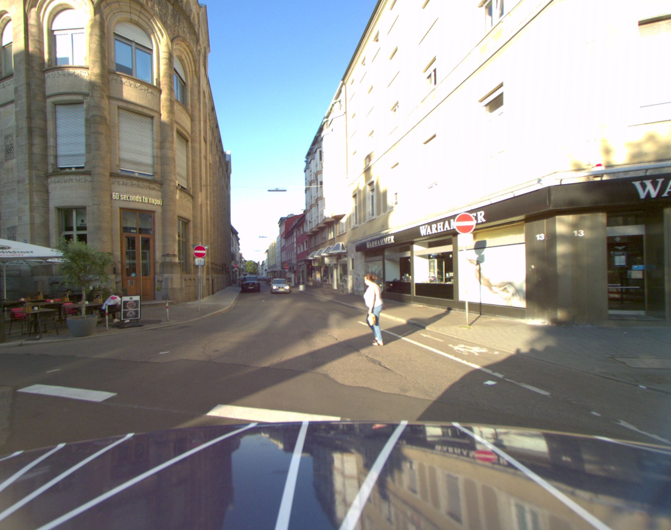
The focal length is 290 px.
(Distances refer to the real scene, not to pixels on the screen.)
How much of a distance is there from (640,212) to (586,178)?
1380 mm

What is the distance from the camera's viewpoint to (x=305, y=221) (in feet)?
138

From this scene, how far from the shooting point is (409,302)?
50.6ft

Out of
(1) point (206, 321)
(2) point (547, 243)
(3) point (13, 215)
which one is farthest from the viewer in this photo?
(3) point (13, 215)

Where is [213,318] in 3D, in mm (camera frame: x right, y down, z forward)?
(-5535, 2411, 12444)

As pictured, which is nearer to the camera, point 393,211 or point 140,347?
point 140,347

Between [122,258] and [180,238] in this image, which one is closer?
[122,258]

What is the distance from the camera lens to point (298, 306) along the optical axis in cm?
1596

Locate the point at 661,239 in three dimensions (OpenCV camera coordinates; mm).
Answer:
(7572, -586, 7760)

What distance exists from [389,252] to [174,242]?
41.8 feet

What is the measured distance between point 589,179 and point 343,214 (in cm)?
1845

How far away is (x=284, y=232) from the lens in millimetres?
68585

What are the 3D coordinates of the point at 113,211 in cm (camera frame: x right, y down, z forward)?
(-1176, -283, 1431)

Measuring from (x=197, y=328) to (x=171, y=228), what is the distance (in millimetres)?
8817

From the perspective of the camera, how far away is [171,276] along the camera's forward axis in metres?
15.9

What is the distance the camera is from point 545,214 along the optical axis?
26.2 ft

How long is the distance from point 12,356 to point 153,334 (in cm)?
340

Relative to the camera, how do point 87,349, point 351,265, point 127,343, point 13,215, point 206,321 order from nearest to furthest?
point 87,349 < point 127,343 < point 206,321 < point 13,215 < point 351,265

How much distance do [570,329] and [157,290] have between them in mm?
17119

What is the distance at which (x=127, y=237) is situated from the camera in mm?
15037

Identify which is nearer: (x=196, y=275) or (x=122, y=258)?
(x=122, y=258)

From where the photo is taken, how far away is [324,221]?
3092 cm

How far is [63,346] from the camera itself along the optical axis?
7538 mm
